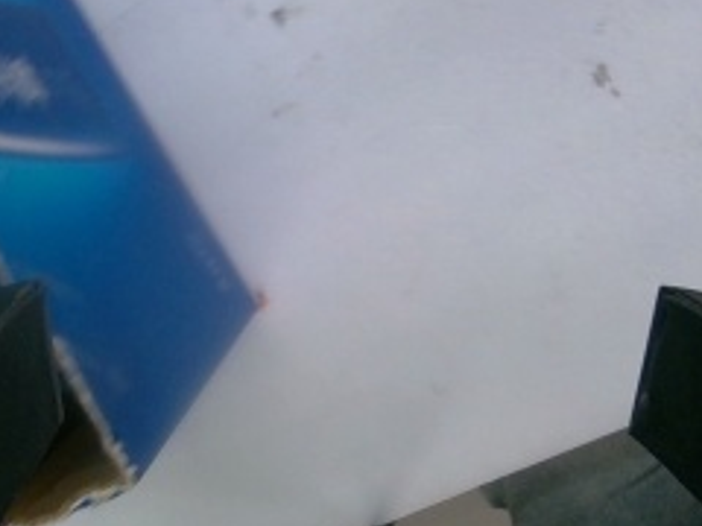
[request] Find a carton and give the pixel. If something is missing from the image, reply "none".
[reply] 86,214
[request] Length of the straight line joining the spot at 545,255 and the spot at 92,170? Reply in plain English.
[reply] Just about 21 centimeters.
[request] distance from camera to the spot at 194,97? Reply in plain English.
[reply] Approximately 30 centimeters.
